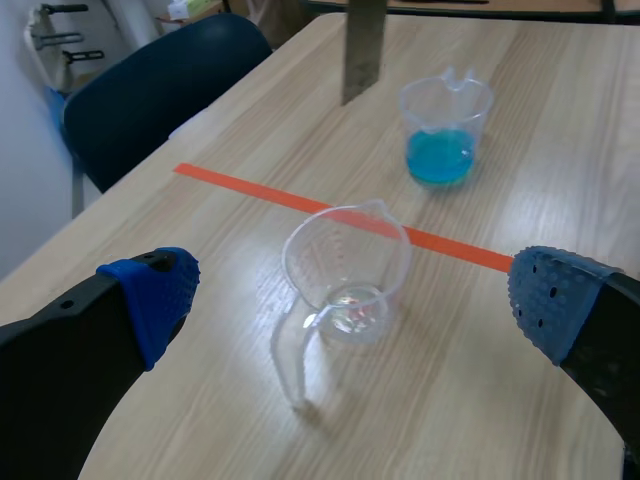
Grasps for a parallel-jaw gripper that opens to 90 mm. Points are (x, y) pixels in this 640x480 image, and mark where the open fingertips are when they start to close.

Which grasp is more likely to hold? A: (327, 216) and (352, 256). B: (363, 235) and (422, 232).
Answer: A

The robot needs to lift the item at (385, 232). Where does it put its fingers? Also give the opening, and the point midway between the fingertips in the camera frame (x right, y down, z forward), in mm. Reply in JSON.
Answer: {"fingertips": [[378, 269], [413, 239]], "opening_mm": 41, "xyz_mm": [58, 5, 311]}

